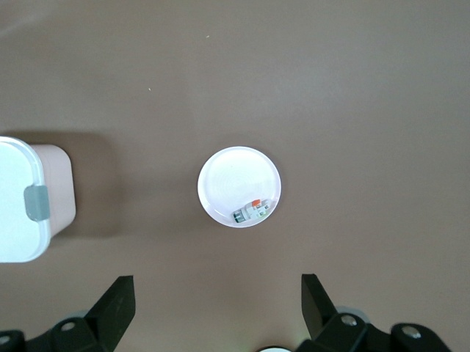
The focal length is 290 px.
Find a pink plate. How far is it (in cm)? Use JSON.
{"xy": [240, 187], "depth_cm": 64.5}
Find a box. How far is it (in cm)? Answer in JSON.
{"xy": [26, 199], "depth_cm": 50.5}
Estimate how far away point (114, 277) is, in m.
0.701
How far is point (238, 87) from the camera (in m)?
0.611
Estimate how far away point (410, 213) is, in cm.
64.3
